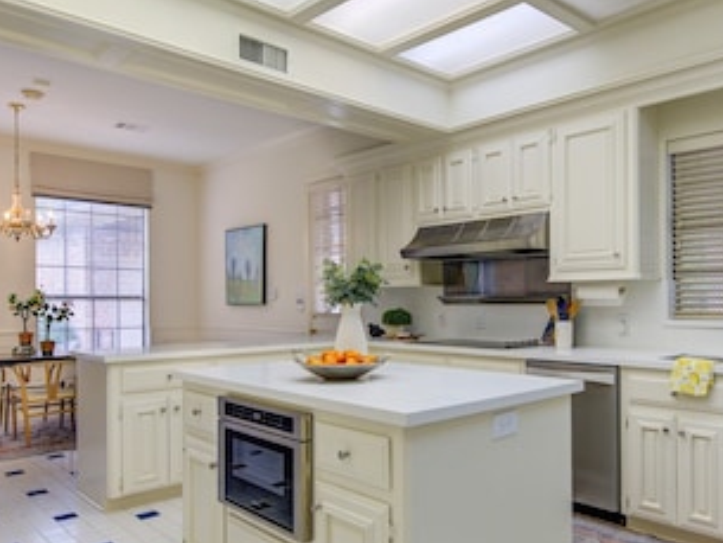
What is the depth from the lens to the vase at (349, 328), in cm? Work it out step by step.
Edges: (351, 303), (351, 351)
Physical size parallel to the image plane: about 20.4 cm
Size in pixels = 351 - 303 = 48 px
Focal length: about 610 px
Distance = focal length * physical size / size in pixels = 610 * 20.4 / 48 = 259.2 cm
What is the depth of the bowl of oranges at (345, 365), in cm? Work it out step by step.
Edges: (296, 361), (384, 361)
Physical size parallel to the image plane: about 34.2 cm
Size in pixels = 384 - 296 = 88 px
Distance = focal length * physical size / size in pixels = 610 * 34.2 / 88 = 237.1 cm
